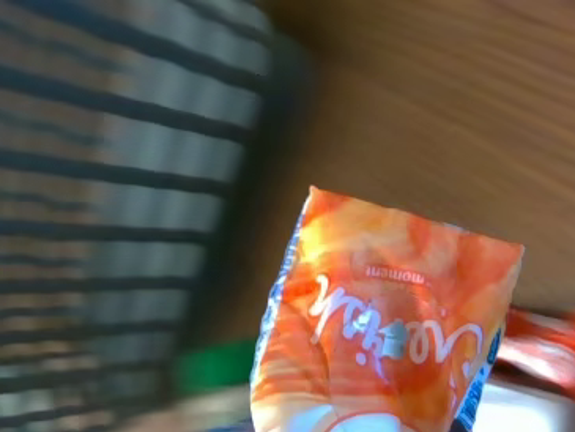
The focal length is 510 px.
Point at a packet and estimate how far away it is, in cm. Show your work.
Position in the image: (382, 322)
Edge pixels: (255, 359), (475, 408)
Size in pixels = sqrt((475 - 255)^2 + (408 - 359)^2) = 225 px
Physical size: about 4.1 cm
Depth = focal length * physical size / size in pixels = 510 * 4.1 / 225 = 9.3 cm
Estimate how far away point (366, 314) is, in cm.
9.2
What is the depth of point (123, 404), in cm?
38.4
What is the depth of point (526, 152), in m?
0.209
